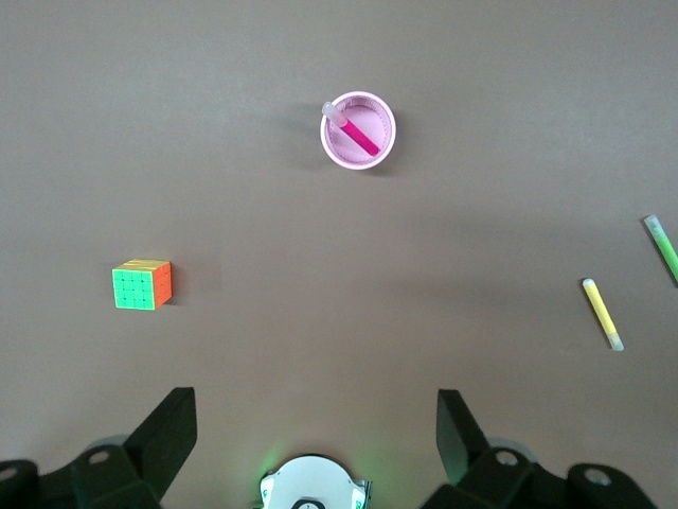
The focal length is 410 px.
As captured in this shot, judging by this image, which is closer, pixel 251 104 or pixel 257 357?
pixel 251 104

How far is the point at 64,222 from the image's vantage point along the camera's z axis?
24.59 inches

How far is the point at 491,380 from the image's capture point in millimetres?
661

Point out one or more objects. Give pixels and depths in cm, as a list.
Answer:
- pink cup (384, 146): 52.9 cm

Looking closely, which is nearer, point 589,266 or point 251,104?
point 251,104

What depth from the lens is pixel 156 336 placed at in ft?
2.193

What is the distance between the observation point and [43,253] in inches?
25.16

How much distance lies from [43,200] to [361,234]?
48.5 cm

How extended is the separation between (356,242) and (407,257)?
7.9 centimetres

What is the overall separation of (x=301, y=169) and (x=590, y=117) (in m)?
0.403

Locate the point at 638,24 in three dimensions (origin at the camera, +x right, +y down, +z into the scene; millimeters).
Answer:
(379, -300, 523)

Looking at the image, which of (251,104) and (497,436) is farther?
(497,436)

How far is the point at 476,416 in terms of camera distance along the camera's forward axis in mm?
679

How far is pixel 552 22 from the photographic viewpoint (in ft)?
1.728

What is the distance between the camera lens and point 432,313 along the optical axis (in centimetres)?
63.7

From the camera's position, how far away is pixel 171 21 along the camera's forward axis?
21.54 inches

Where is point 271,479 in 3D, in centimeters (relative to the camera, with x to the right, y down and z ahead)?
(-12.3, 38.5, 71.2)

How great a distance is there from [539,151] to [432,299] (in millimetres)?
260
